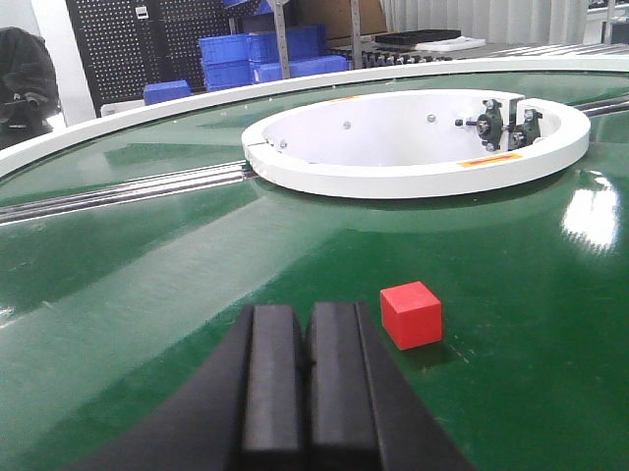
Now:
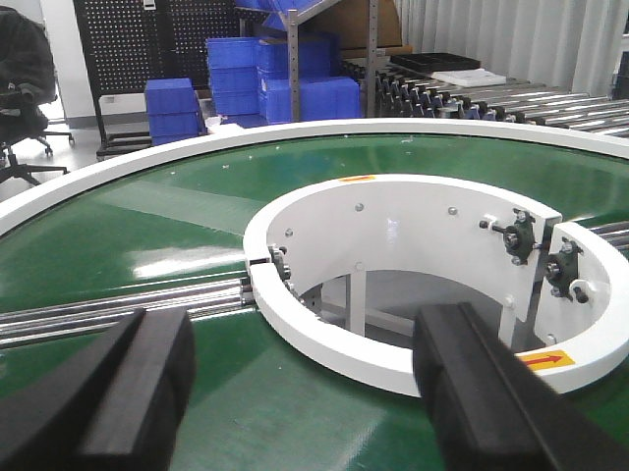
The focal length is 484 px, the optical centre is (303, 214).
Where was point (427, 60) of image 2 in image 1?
[410, 35]
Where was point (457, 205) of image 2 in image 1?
[435, 112]
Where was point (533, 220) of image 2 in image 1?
[500, 105]
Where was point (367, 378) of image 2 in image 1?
[350, 191]
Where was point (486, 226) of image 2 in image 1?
[460, 123]
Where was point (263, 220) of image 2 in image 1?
[259, 126]
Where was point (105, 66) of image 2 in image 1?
[104, 76]
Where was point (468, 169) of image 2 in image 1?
hidden
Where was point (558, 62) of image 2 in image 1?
[534, 21]
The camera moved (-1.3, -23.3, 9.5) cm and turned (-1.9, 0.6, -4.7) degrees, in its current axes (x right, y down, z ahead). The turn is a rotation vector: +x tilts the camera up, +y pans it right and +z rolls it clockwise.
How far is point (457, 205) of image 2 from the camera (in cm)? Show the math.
Same point in image 1: (435, 112)
Lens distortion: small
Corrected for the turn = (435, 112) rotated by (1.9, -0.6, 4.7) degrees = (439, 106)
Disparity in y = 106 − 205 = -99 px
Pixels from centre = 106 − 214 = -108 px
Depth = (focal length × move down − pixels from centre × move ahead) ÷ disparity = (484 × (-23.3) − (-108) × 9.5) ÷ (-99) = (-11277.2 − (-1026)) ÷ (-99) = -10251.2 ÷ (-99) = 103.5 cm
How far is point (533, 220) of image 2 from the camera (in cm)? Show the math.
Same point in image 1: (500, 105)
Lens distortion: small
Corrected for the turn = (500, 105) rotated by (1.9, -0.6, 4.7) degrees = (505, 105)
Disparity in y = 105 − 220 = -115 px
Pixels from centre = 105 − 214 = -109 px
Depth = (focal length × move down − pixels from centre × move ahead) ÷ disparity = (484 × (-23.3) − (-109) × 9.5) ÷ (-115) = (-11277.2 − (-1035.5)) ÷ (-115) = -10241.7 ÷ (-115) = 89.1 cm
